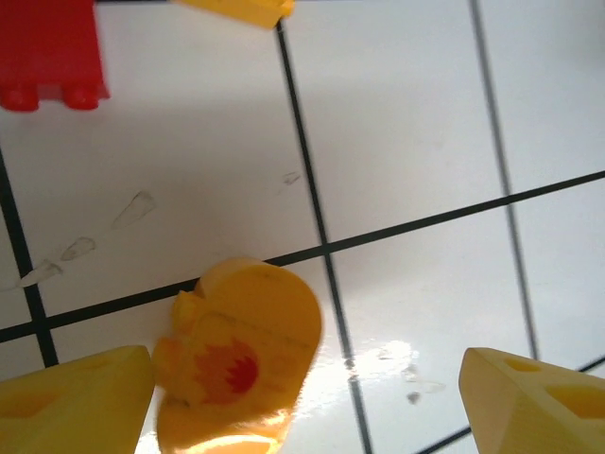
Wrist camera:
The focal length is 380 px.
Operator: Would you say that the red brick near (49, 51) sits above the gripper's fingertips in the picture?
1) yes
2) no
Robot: 1) yes
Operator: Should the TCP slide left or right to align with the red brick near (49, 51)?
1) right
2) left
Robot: 2) left
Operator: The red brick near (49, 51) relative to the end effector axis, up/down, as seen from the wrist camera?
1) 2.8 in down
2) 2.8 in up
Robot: 2) 2.8 in up
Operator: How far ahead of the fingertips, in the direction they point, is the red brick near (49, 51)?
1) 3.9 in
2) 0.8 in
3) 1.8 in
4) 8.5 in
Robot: 3) 1.8 in
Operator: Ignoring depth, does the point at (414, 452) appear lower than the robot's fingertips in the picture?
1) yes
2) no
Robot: 1) yes
